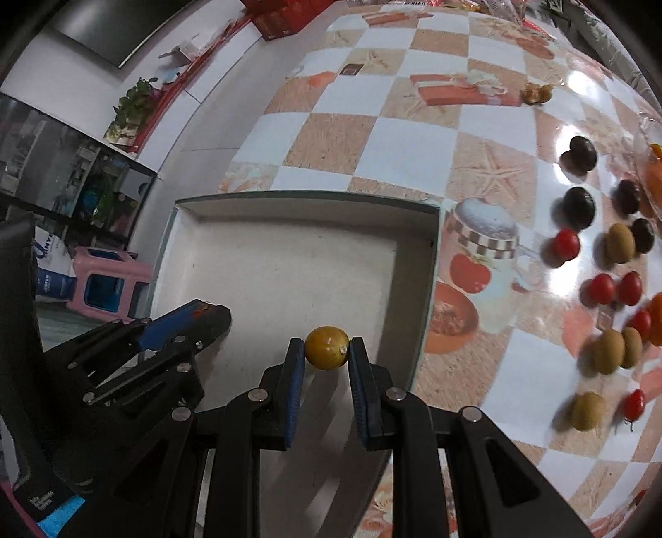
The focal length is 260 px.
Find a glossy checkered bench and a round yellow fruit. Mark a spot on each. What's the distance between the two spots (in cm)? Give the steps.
Glossy checkered bench: pixel (343, 140), depth ≈ 18.1 cm
Round yellow fruit: pixel (326, 349), depth ≈ 11.3 cm
Offset across the image ≈ 14.4 cm
Depth offset = 18.1 − 11.3 = 6.8 cm
Total distance = √(offset across the image² + depth offset²) = √(14.4² + 6.8²) = 15.9 cm
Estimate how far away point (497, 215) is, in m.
0.131
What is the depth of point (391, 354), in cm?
13.9
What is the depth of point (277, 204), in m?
0.164
